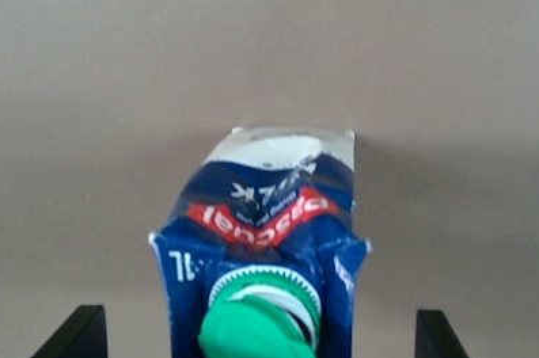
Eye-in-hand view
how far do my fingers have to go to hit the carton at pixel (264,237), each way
0.0 in to the left; 1.1 in up; 0.0 in forward
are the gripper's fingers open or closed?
open, spread apart
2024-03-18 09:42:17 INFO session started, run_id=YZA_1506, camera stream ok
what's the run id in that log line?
YZA_1506
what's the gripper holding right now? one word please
nothing
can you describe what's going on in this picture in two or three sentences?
a blue and white carton with a red label and a green cap is on a plain beige-grey surface. its cap end points toward the camera, and two dark gripper fingers show at the bottom corners. nothing else is around it.
